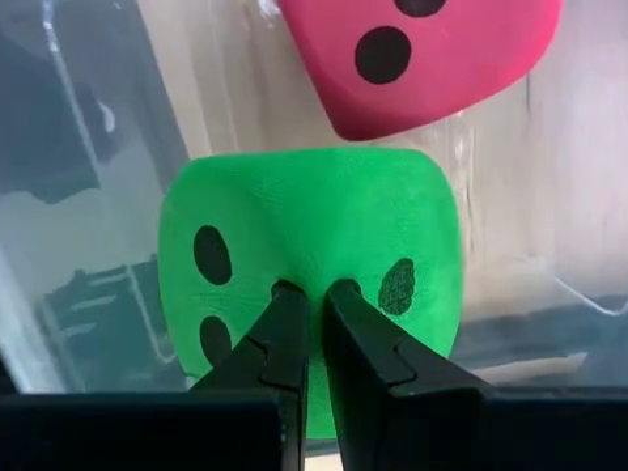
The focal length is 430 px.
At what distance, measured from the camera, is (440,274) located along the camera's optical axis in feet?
0.431

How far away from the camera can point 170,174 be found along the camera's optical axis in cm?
23.2

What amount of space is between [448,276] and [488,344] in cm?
17.8

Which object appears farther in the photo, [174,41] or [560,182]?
[560,182]

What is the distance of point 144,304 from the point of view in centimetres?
26.8

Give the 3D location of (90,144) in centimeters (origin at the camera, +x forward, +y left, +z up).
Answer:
(22.5, 12.3, 5.0)

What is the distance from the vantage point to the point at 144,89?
214mm

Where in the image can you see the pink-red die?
(420,59)

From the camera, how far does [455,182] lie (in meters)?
0.239

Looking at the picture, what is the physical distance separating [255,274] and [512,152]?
0.179 m

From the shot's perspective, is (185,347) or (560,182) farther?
(560,182)

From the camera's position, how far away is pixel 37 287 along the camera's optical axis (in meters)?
0.262

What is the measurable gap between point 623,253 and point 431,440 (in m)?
0.271

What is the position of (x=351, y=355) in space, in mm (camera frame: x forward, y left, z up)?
(75, -6, -21)

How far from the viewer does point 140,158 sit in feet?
0.750

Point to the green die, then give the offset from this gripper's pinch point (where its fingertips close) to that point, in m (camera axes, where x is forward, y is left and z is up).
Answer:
[309,267], offset (-0.007, 0.003, 0.010)

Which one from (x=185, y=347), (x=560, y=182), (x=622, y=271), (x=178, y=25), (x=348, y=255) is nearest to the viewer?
(x=348, y=255)

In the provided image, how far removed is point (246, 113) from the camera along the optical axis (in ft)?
0.722
